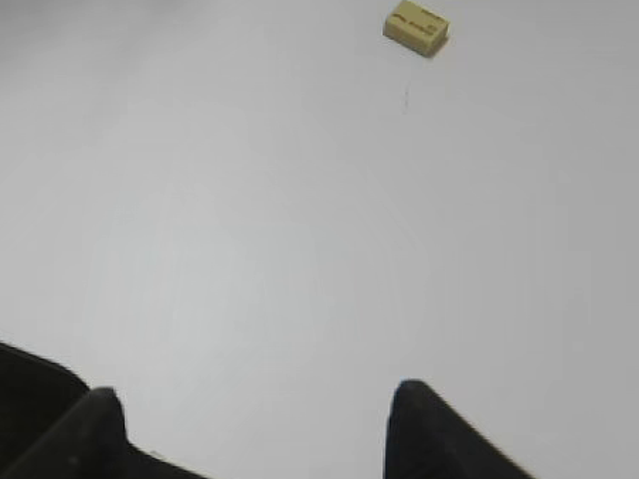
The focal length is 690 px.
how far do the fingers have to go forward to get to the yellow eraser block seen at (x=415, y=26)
12.7 inches.
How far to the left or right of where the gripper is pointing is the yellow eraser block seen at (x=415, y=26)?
Right by 3.7 inches.
